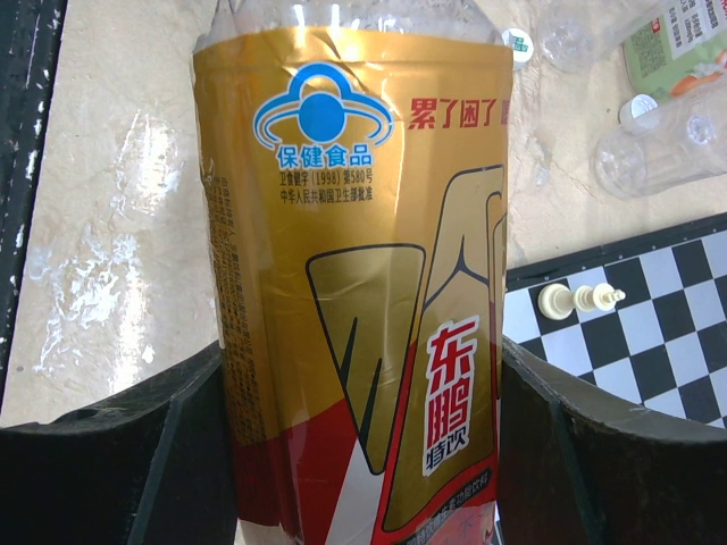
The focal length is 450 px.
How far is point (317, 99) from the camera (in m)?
0.063
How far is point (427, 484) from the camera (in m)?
0.095
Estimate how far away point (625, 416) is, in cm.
7.1
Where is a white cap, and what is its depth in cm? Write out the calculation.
Location: (526, 51)
Opposite edges: (513, 28), (527, 63)
Size in pixels = sqrt((527 - 513)**2 + (63 - 28)**2) = 38 px
True size ~ 3.0 cm
Distance = focal length * true size / size in pixels = 450 * 3.0 / 38 = 35.5 cm
